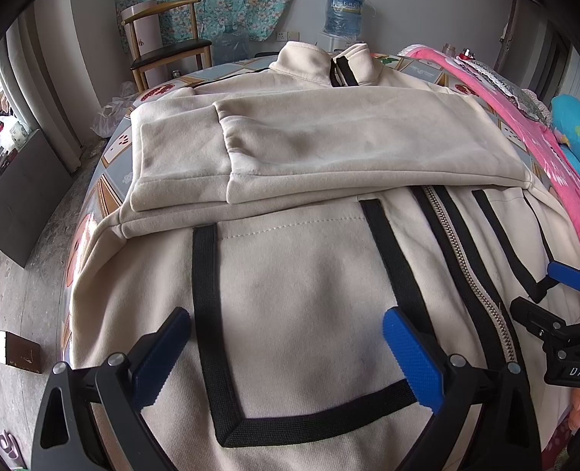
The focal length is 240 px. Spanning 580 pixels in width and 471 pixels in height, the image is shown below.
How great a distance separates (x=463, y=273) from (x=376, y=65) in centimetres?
30.9

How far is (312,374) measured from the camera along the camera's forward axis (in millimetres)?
88

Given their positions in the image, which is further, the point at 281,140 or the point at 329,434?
the point at 281,140

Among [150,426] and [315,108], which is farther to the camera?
[315,108]

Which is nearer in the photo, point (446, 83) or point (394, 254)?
point (394, 254)

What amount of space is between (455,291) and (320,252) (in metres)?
0.086

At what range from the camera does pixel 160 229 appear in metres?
0.127

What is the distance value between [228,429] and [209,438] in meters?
0.011

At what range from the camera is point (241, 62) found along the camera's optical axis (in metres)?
0.343

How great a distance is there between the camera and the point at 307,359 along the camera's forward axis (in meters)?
0.092

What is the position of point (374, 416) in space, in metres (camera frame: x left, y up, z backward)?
(-0.039, -0.081, -0.077)

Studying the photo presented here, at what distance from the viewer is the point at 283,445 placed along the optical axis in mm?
71

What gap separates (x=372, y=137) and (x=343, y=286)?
140mm

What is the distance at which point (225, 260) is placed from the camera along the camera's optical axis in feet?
0.403

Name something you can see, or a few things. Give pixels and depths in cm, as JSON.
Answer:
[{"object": "black-trimmed pocket", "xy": [296, 333], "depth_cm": 9.9}, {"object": "metal zipper", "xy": [468, 272], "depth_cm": 12.5}, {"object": "cream jacket", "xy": [304, 295], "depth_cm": 11.0}]

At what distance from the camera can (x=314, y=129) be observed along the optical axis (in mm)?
188

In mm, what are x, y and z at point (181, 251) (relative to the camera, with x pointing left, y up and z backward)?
(63, -9, -126)

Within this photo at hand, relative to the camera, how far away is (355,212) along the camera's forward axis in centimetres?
14.3
